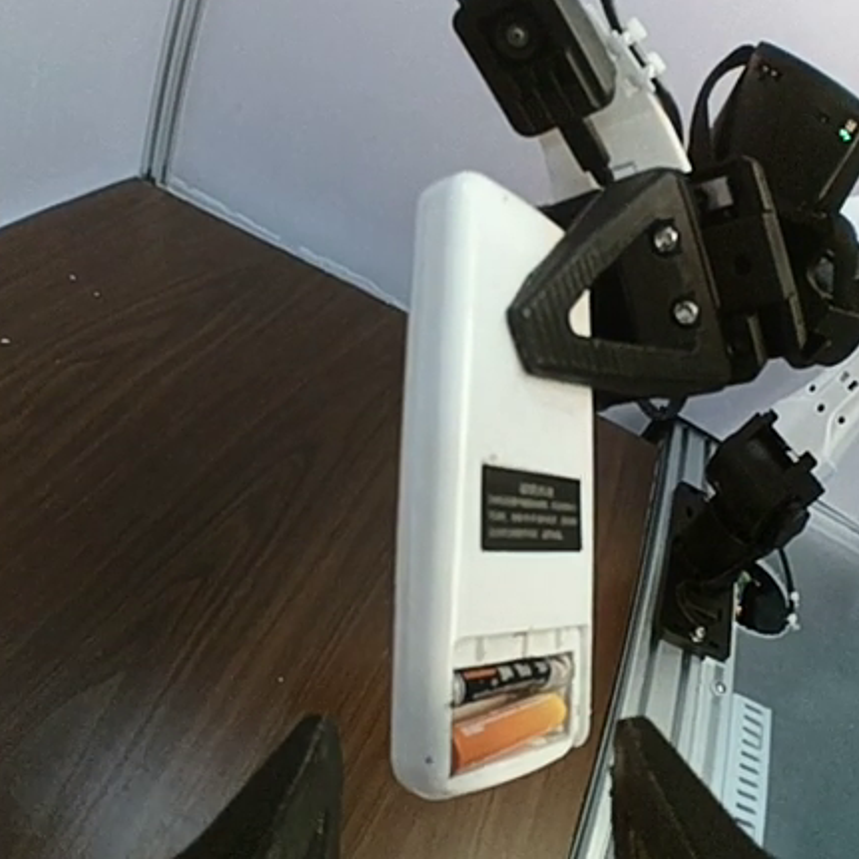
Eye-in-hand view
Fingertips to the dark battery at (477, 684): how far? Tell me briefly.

2.7 cm.

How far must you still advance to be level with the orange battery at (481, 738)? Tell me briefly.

Around 1.8 cm to go.

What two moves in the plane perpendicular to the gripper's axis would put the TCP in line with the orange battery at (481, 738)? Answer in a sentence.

Move the gripper 0.1 cm to the right and 2.1 cm down.

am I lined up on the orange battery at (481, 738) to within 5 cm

yep

